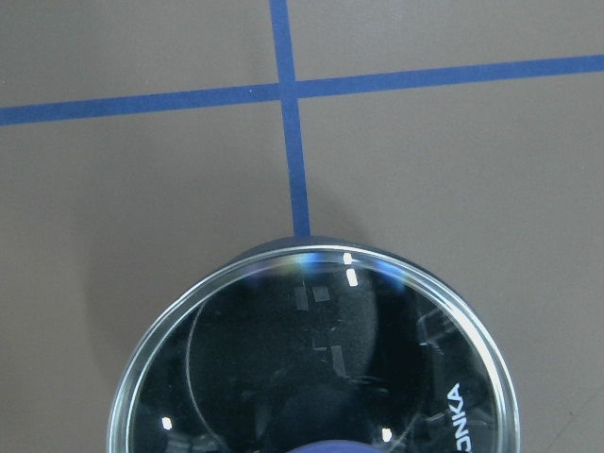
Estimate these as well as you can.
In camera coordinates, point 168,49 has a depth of 10.0 inches.
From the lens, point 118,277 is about 10.4 inches away.
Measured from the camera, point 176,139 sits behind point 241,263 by 2.3 inches.
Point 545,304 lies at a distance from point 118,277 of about 10.5 inches.
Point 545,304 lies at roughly 11.0 inches from the camera.
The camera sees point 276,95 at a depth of 10.2 inches.
